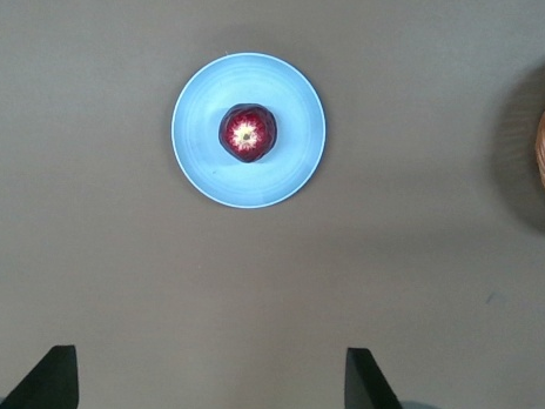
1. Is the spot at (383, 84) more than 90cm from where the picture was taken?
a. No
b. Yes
a
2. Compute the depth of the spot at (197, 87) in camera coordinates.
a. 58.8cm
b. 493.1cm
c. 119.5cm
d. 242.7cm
a
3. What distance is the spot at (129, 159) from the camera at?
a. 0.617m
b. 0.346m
a
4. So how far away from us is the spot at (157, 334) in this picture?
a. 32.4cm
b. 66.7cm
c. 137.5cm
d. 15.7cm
b
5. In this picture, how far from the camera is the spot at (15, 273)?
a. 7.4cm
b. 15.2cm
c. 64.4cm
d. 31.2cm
c
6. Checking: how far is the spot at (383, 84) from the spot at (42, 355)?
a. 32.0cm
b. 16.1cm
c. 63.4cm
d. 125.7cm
c
